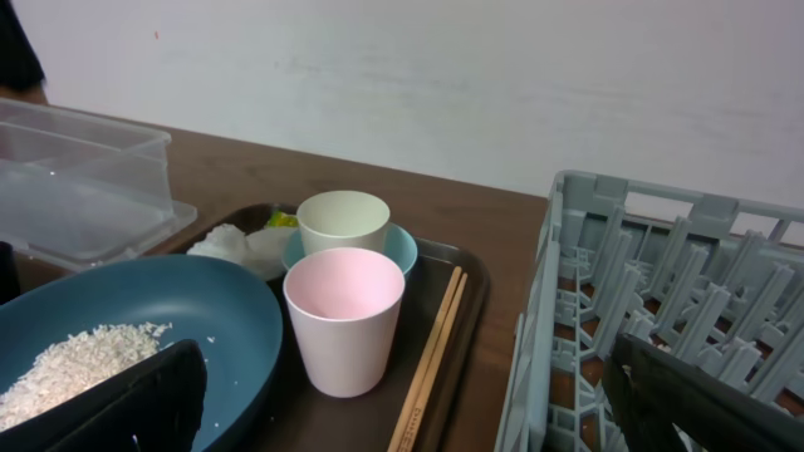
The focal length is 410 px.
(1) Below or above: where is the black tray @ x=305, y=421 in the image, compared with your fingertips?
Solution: below
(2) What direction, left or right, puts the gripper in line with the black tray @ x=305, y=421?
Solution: left
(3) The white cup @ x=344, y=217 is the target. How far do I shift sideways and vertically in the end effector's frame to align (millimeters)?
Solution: 48 mm left; 72 mm down
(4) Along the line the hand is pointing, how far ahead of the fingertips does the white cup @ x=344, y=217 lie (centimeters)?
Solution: approx. 25.6 cm
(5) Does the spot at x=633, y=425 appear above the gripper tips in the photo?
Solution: no
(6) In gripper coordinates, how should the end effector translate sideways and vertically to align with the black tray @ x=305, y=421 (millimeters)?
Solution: 61 mm left; 156 mm down
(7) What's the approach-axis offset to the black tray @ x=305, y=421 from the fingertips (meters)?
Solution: approx. 0.116 m
